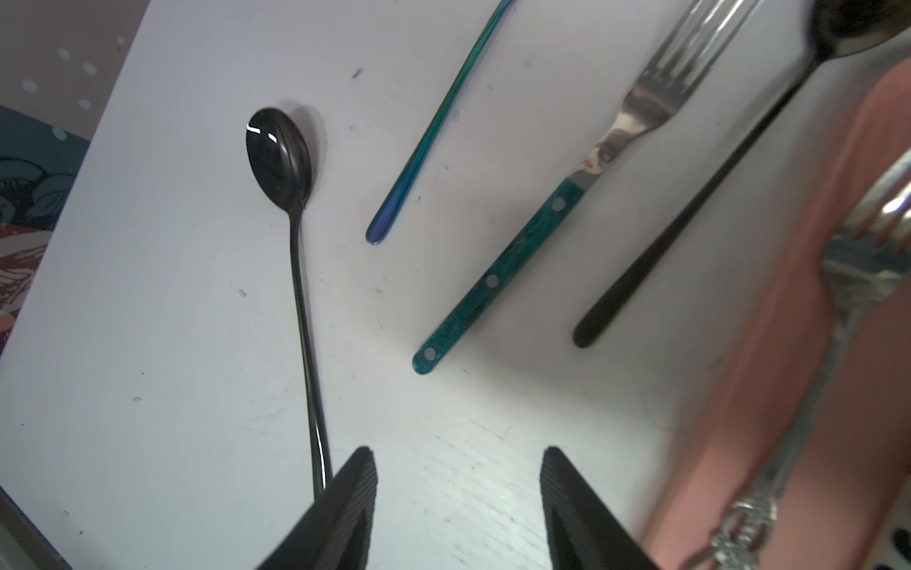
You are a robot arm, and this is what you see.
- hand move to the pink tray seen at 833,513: 15 centimeters to the right, 4 centimeters down, 1 centimeter forward
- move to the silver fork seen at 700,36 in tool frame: 12 centimeters to the right, 12 centimeters up, 13 centimeters forward
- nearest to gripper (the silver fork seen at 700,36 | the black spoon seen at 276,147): the black spoon
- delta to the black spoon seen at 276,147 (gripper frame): 10 centimeters to the left, 7 centimeters up, 13 centimeters forward
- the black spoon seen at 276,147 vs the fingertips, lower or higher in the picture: higher
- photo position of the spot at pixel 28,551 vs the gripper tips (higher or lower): lower
